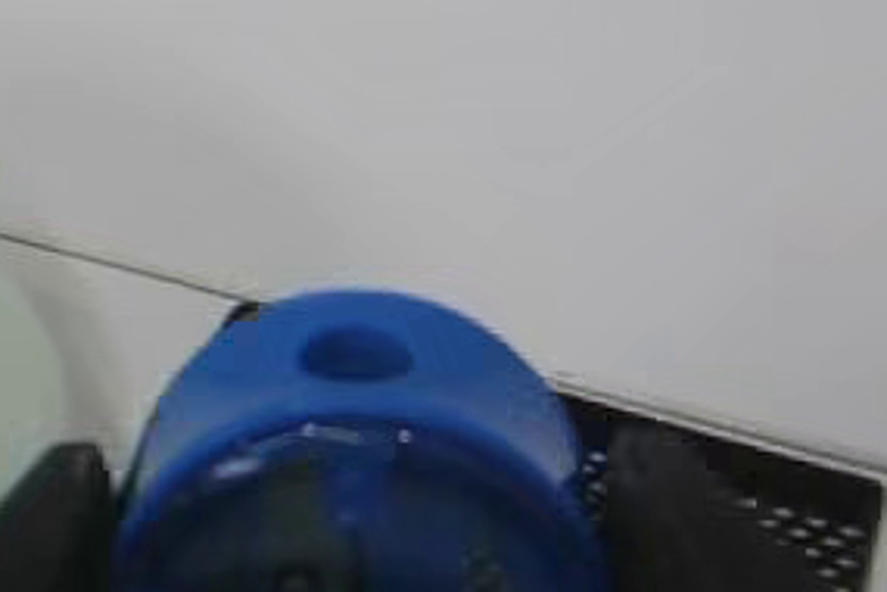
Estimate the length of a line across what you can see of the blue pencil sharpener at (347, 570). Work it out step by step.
Real size ≈ 3.3 cm
Opposite edges: (116, 570), (605, 570)
Size in pixels = 605 − 116 = 489 px
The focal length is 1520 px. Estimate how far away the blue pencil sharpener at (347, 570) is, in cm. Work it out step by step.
Depth = focal length × real size ÷ size in pixels = 1520 × 3.3 ÷ 489 = 10.3 cm
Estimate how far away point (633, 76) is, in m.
0.35
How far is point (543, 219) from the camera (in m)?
0.32
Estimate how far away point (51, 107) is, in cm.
37.2
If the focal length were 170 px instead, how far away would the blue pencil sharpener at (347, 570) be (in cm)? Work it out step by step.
Depth = focal length × real size ÷ size in pixels = 170 × 3.3 ÷ 489 = 1.1 cm
